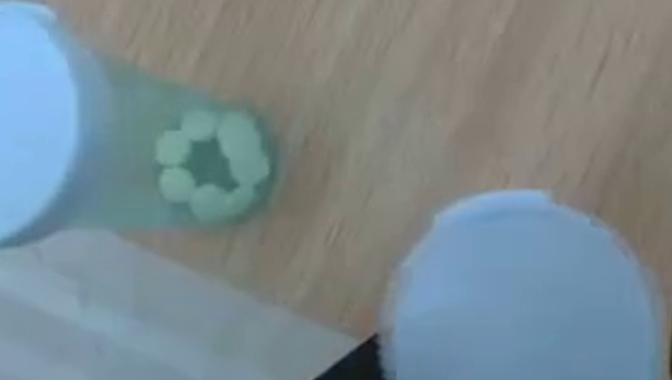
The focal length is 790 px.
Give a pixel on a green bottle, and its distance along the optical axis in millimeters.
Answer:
(27, 139), 87 millimeters

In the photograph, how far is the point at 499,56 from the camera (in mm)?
132

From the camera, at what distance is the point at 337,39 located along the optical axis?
0.141 metres

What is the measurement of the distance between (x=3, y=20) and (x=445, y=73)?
0.071m

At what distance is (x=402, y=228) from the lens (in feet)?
0.447

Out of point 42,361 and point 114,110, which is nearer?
point 114,110

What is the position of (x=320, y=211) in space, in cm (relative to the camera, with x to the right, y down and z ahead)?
(-0.2, 0.4, 14.1)

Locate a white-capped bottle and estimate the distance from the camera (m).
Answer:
(518, 337), 0.069 m

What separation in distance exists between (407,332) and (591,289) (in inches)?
0.68

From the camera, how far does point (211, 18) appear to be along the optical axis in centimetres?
14.7

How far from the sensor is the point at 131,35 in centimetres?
15.2

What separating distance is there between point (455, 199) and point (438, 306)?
0.064 meters

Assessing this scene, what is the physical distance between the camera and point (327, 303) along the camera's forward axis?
140 mm

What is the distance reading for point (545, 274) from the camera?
0.068 metres

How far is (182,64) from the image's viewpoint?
0.149 metres

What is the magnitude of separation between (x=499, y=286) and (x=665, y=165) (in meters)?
0.069

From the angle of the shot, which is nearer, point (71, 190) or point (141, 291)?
point (71, 190)

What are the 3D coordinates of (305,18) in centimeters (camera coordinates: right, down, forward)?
(-0.5, -3.0, 14.2)

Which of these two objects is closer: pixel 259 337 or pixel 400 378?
pixel 400 378
